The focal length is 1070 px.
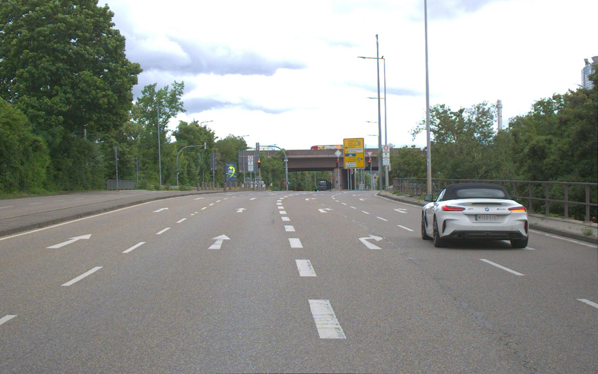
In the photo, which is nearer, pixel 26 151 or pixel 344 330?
pixel 344 330

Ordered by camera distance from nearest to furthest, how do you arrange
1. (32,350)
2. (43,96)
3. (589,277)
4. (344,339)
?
1. (32,350)
2. (344,339)
3. (589,277)
4. (43,96)

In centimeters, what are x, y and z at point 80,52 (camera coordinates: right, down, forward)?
(-1540, -920, 7584)

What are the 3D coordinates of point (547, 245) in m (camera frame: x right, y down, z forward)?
(5.37, 1.33, 22.92)

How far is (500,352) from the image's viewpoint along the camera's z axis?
9.29 metres

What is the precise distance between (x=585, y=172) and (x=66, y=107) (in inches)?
1939

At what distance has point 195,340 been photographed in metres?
9.83

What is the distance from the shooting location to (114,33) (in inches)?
3110

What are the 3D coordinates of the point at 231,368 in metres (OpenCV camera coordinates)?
(-0.52, 1.46, 8.44)

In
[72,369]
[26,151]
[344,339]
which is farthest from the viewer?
[26,151]

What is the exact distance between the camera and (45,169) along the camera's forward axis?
71.3 m

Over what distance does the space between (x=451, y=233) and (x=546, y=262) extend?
8.12ft

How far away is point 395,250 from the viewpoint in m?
21.5

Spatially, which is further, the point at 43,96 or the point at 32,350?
the point at 43,96

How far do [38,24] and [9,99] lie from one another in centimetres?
1201

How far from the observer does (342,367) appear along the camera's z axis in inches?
332

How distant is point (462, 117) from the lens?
67576 mm

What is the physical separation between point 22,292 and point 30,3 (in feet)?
218

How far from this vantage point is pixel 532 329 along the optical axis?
418 inches

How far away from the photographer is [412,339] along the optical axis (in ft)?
32.7

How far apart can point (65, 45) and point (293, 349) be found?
227 feet

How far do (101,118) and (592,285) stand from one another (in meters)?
66.4

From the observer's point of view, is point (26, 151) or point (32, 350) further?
point (26, 151)
